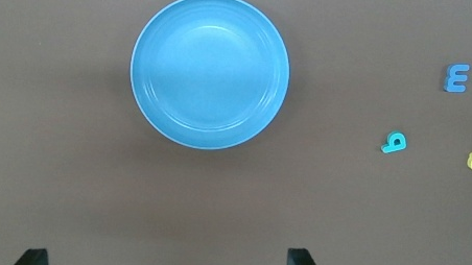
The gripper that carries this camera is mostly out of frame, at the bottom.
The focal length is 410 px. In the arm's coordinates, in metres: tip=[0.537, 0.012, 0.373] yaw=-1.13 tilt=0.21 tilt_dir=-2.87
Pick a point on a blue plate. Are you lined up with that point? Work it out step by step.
Blue plate: pixel (210, 61)
Where the gripper would land: (196, 69)
Error right in the picture: about 0.019 m
Error up in the picture: about 0.011 m
Picture right, in the arm's axes = (cos(yaw), sin(yaw)) = (cos(-1.13), sin(-1.13)) = (0.427, -0.904)
Picture up, in the arm's axes = (-sin(yaw), cos(yaw)) = (0.904, 0.427)
Move = error right * picture right + error up * picture up = 0.019 * (0.427, -0.904) + 0.011 * (0.904, 0.427) = (0.018, -0.012) m
Target = tip + move = (0.537, 0.012) + (0.018, -0.012) = (0.555, 0.000) m
Distance to move = sqrt(0.018^2 + (-0.012)^2) = 0.022 m
Lined up (within 0.02 m)? 0.022 >= 0.02, so no
